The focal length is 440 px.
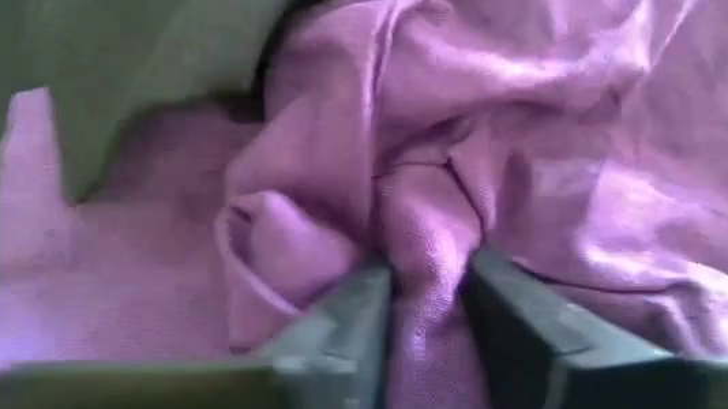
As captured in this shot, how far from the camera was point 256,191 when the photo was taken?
0.10m

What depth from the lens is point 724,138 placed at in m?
0.10

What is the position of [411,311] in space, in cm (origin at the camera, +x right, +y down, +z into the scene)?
(0.9, 2.1, 8.7)

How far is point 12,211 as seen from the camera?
0.10 metres

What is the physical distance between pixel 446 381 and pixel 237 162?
6.3cm

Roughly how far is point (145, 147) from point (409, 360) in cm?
7.9

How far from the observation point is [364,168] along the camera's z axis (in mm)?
93

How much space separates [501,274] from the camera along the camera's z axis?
0.284ft

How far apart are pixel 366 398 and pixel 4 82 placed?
0.12 meters

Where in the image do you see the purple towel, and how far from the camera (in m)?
[532, 124], 0.101 m

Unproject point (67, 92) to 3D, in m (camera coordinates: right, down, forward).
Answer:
(-0.071, -0.027, 0.109)

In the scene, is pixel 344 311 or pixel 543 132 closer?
pixel 344 311

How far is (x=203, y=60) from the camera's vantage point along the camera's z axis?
10.2 cm

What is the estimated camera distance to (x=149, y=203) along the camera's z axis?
10.7cm

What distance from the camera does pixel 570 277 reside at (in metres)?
0.09

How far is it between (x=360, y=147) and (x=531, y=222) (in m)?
0.04
